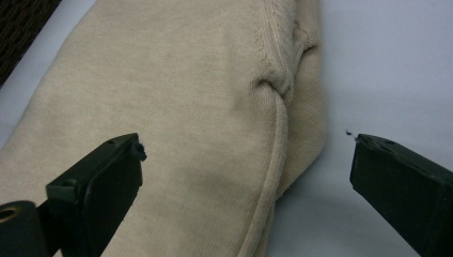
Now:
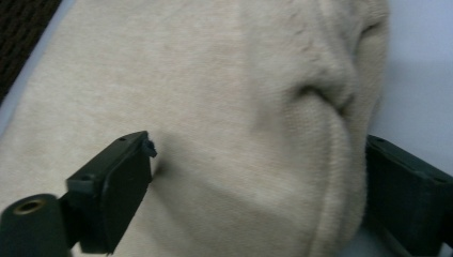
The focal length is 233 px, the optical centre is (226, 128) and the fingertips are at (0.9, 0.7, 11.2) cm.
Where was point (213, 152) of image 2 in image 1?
[204, 127]
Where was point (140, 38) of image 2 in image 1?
[147, 47]
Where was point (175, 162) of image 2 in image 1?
[175, 136]
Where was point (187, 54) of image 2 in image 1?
[185, 60]
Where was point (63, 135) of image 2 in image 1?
[82, 120]
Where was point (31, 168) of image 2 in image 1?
[52, 147]
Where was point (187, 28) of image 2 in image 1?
[185, 42]
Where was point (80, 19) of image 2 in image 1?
[93, 30]
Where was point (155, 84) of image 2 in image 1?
[160, 81]
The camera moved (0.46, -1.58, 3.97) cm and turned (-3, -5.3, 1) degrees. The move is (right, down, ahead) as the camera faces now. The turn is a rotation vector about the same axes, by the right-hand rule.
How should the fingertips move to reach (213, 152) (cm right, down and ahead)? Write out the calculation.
Match in image 1: (204, 127)
Lens distortion: small
Corrected for the turn = (204, 127) rotated by (3, 5.3, -1) degrees = (225, 115)
Disparity in y = 115 - 152 = -37 px
Pixels from centre = 115 - 128 = -13 px
Depth = (focal length * move down - pixels from centre * move ahead) / disparity = (233 * (-1.58) - (-13) * 3.97) / (-37) = (-368.14 - (-51.61)) / (-37) = -316.53 / (-37) = 8.6 cm
Right of the camera = (x - centre x) * depth / focal length = (213 - 226) * 8.6 / 233 = -0.5 cm
Down from the camera = (y - centre y) * depth / focal length = (152 - 128) * 8.6 / 233 = 0.9 cm
From the fingertips = (right, down, depth) - fingertips = (-0.5, 0.9, 8.6) - (0.9, 0.7, 11.2) = (-1.4, 0.2, -2.6) cm
Would the fingertips close on that exact spot? maybe
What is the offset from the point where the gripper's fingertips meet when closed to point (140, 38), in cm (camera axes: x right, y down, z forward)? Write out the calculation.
Match in image 1: (147, 47)
Lens distortion: small
Corrected for the turn = (147, 47) rotated by (3, 5.3, -1) degrees = (168, 37)
Disparity in x = 168 - 140 = 28 px
Pixels from centre = 168 - 226 = -58 px
Depth = (focal length * move right - pixels from centre * move ahead) / disparity = (233 * 0.46 - (-58) * 3.97) / 28 = (107.18 - (-230.26)) / 28 = 337.44 / 28 = 12.1 cm
Right of the camera = (x - centre x) * depth / focal length = (140 - 226) * 12.1 / 233 = -4.5 cm
Down from the camera = (y - centre y) * depth / focal length = (38 - 128) * 12.1 / 233 = -4.7 cm
From the fingertips = (right, down, depth) - fingertips = (-4.5, -4.7, 12.1) - (0.9, 0.7, 11.2) = (-5.4, -5.4, 0.9) cm
Would the fingertips close on that exact spot? no
